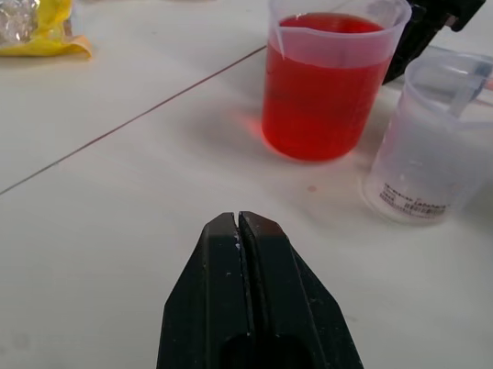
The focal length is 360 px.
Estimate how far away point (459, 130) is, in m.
0.19
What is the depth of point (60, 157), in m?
0.29
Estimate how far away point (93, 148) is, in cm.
29.9
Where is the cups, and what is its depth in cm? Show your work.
Location: (435, 150)
Opposite edges: (410, 223), (474, 55)
Apparent size = √((474 - 410)² + (223 - 55)²) = 180 px
Actual size ≈ 11.1 cm
Distance = focal length × actual size / apparent size = 360 × 11.1 / 180 = 22.2 cm
